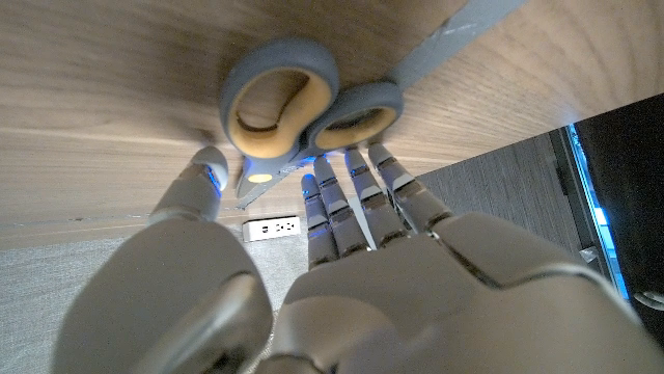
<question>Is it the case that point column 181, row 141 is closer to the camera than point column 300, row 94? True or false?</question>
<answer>False.</answer>
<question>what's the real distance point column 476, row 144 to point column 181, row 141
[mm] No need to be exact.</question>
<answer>A straight line from point column 476, row 144 to point column 181, row 141 would be 257 millimeters long.</answer>
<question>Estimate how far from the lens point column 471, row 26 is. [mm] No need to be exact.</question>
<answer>Point column 471, row 26 lies at roughly 80 millimeters from the camera.</answer>
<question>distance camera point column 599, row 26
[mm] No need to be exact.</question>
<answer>Point column 599, row 26 appears at a camera distance of 92 millimeters.</answer>
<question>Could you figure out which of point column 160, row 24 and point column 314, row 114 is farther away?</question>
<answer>Of point column 160, row 24 and point column 314, row 114, the camera is farther from point column 314, row 114.</answer>
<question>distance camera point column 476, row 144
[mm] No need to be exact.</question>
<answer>From where the picture was taken, point column 476, row 144 is about 235 millimeters away.</answer>
